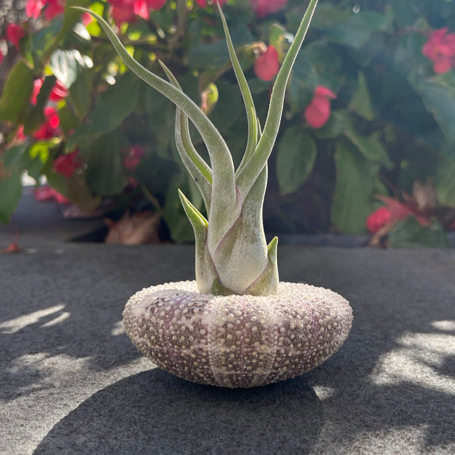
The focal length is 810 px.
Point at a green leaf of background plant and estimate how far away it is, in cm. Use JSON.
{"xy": [352, 189], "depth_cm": 72.6}
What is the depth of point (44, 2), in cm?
64.6
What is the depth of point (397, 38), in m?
0.754
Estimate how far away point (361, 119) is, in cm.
75.9
